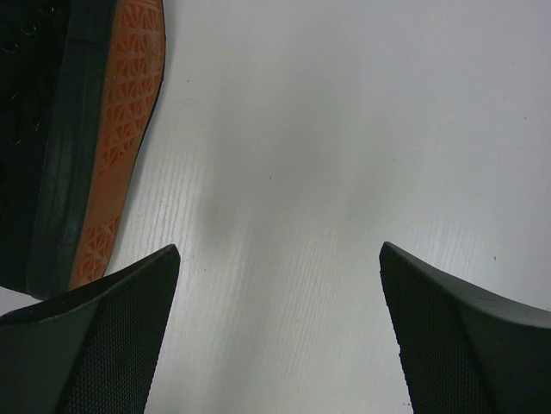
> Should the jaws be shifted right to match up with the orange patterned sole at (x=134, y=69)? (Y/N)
N
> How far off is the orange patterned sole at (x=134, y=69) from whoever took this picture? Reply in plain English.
20.8 cm from the camera.
